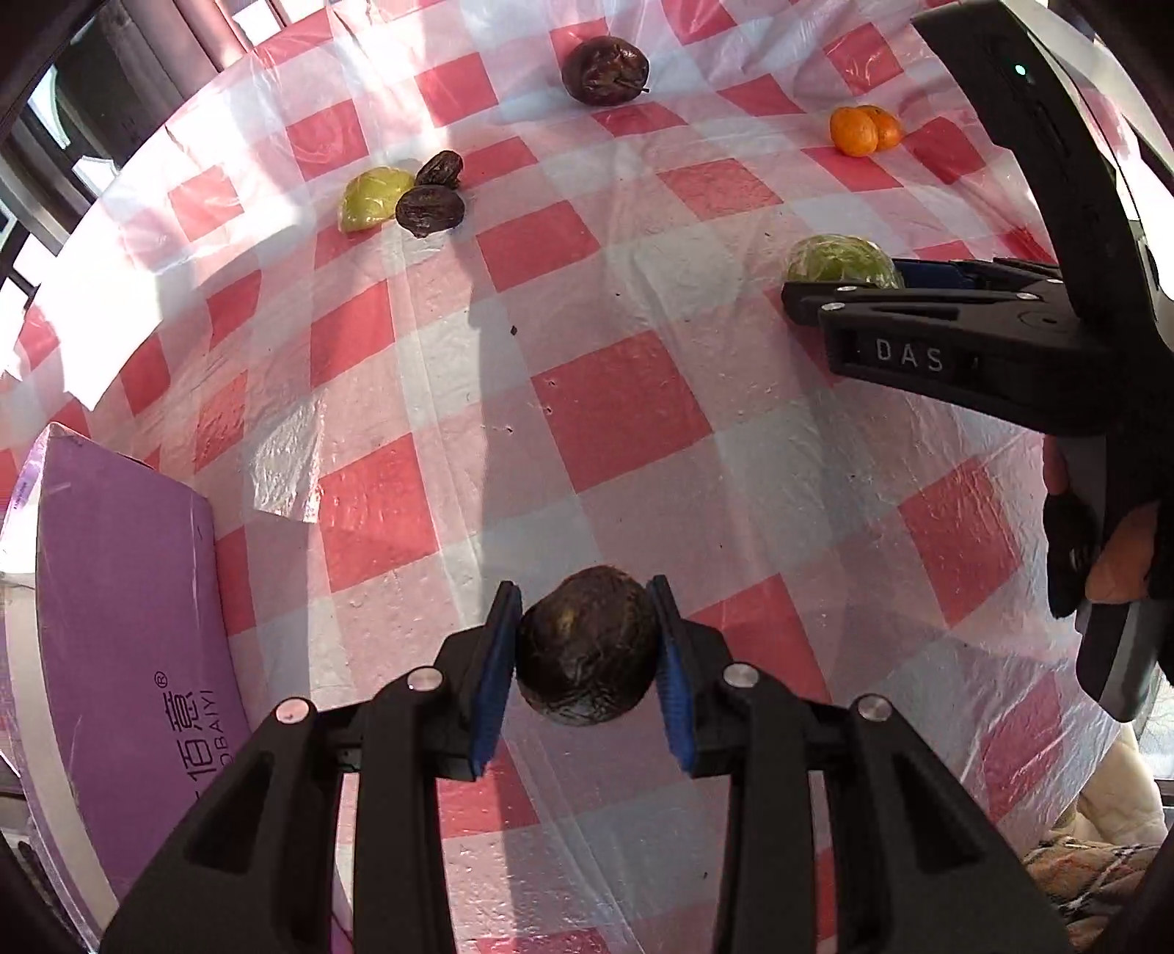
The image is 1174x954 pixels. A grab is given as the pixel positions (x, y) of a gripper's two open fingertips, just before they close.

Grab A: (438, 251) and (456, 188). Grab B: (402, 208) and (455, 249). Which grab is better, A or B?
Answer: B

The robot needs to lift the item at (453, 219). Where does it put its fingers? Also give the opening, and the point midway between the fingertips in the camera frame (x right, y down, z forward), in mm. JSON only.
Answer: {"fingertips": [[391, 245], [480, 197]], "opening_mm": 61, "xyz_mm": [-89, -157, 227]}

